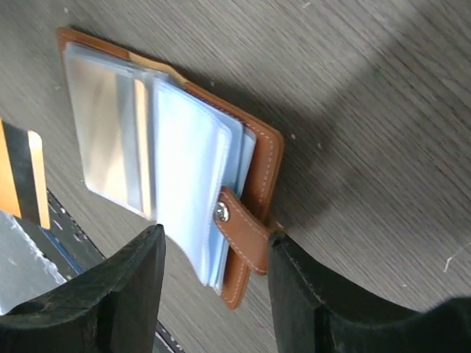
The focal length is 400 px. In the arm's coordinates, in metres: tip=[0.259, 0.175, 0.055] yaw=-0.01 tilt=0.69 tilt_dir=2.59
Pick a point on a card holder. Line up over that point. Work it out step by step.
Card holder: at (241, 213)
Spot straight below the gripper: (240, 213)
Gap right in the image ≈ 0.001 m
Gap up in the image ≈ 0.001 m
Image right, in the arm's axes = (cos(yaw), sin(yaw)) = (cos(-0.01), sin(-0.01)) = (1.000, -0.010)
Image up, in the arm's axes = (-sin(yaw), cos(yaw)) = (0.010, 1.000)
Move = gap right × image right + gap up × image up = 0.001 × (1.000, -0.010) + 0.001 × (0.010, 1.000) = (0.001, 0.001) m
New position = tip + move = (0.259, 0.175) + (0.001, 0.001) = (0.260, 0.176) m
Distance to move = √(0.001² + 0.001²) = 0.001 m
Lined up already (within 0.02 m)? 0.001 < 0.02, so yes
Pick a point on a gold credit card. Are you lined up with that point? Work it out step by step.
Gold credit card: at (0, 147)
Spot straight below the gripper: (240, 213)
Gap right in the image ≈ -0.113 m
Gap up in the image ≈ 0.014 m
Image right, in the arm's axes = (cos(yaw), sin(yaw)) = (cos(-0.01), sin(-0.01)) = (1.000, -0.010)
Image up, in the arm's axes = (-sin(yaw), cos(yaw)) = (0.010, 1.000)
Move = gap right × image right + gap up × image up = -0.113 × (1.000, -0.010) + 0.014 × (0.010, 1.000) = (-0.113, 0.015) m
New position = tip + move = (0.259, 0.175) + (-0.113, 0.015) = (0.146, 0.190) m
Distance to move = √((-0.113)² + 0.015²) = 0.114 m
Lined up (within 0.02 m)? 0.114 ≥ 0.02, so no
